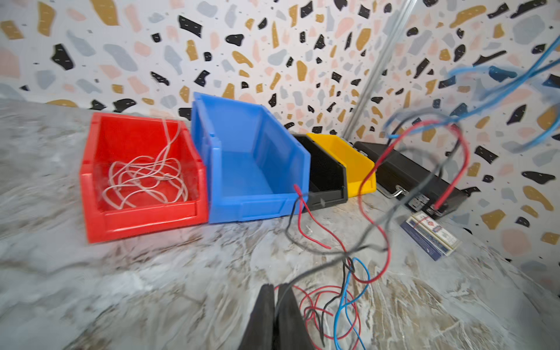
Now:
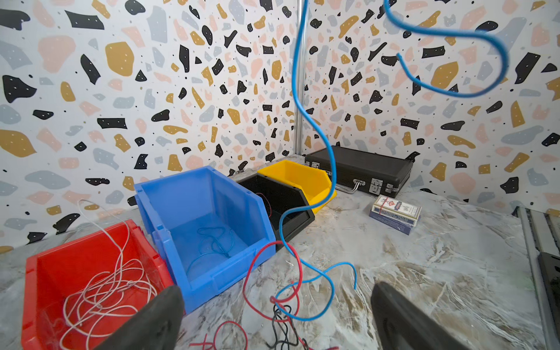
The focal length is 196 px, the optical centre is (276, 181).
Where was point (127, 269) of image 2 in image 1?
[166, 165]
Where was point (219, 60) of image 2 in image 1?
[311, 3]
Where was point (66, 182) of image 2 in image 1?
[135, 66]
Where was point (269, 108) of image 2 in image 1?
[338, 79]
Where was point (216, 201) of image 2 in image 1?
[258, 143]
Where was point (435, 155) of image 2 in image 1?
[498, 199]
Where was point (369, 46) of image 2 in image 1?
[482, 49]
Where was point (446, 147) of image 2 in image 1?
[516, 197]
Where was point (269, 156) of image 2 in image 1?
[317, 128]
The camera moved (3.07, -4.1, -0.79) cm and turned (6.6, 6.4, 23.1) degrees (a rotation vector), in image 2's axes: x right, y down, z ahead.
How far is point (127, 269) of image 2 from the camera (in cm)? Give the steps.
Match in image 1: (166, 165)
Lens distortion: small, but non-square pixels can throw off triangulation
Depth by eye: about 32.6 cm
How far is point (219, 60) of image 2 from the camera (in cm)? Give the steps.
Match in image 1: (311, 3)
Lens distortion: small, but non-square pixels can throw off triangulation
Depth by eye: about 59.8 cm
